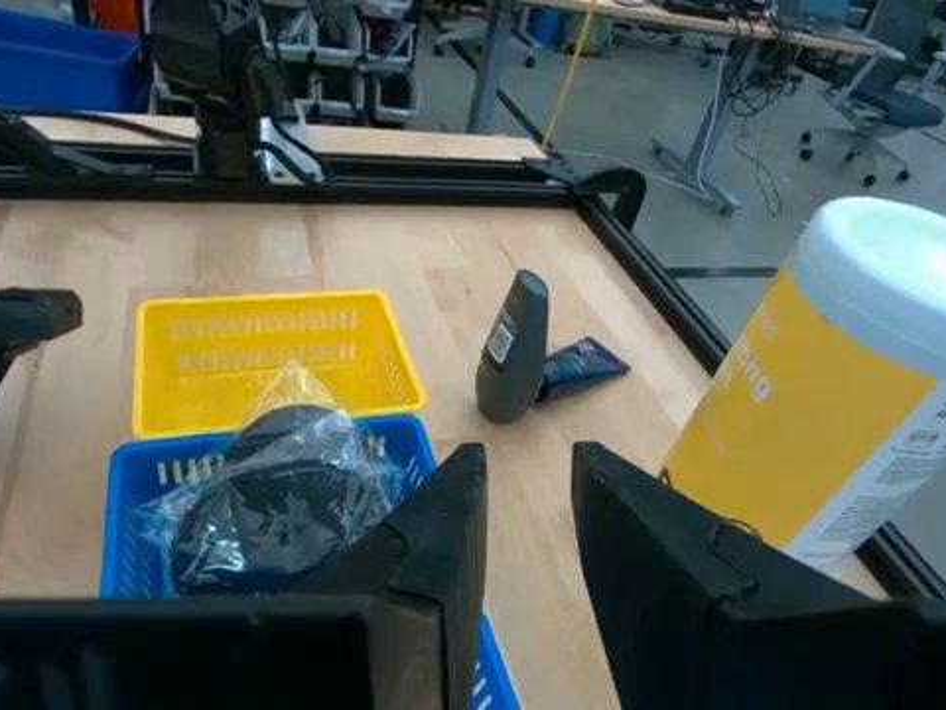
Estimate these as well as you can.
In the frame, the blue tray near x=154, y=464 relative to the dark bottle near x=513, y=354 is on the left.
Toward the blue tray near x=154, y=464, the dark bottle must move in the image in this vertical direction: down.
